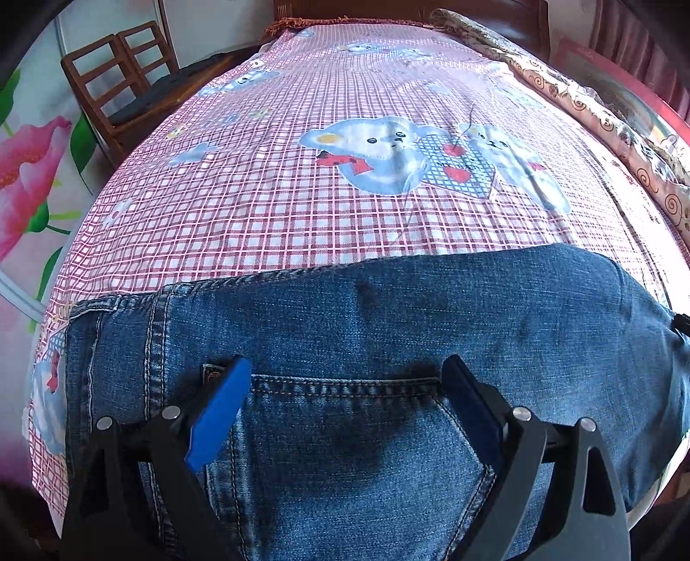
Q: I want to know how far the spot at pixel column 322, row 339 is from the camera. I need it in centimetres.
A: Around 11.5 cm.
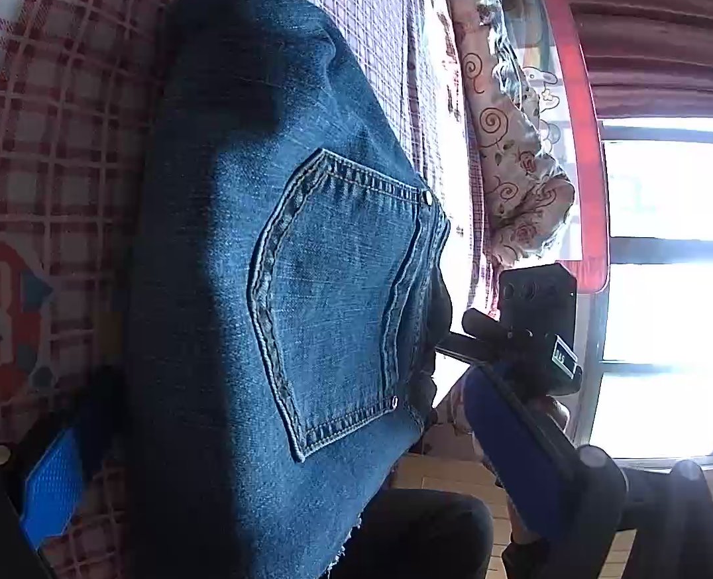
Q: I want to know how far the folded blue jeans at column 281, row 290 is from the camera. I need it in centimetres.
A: Around 11.5 cm.
